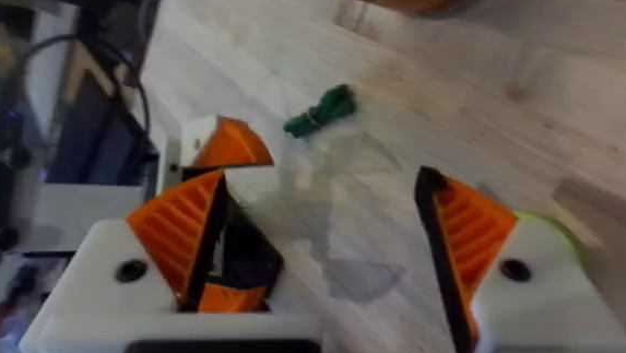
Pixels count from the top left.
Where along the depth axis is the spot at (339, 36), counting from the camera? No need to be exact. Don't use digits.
four hundred sixty-two millimetres
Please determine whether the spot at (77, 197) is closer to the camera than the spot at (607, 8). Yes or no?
no
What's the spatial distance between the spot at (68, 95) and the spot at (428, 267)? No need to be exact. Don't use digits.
one thousand nine hundred fifty-five millimetres
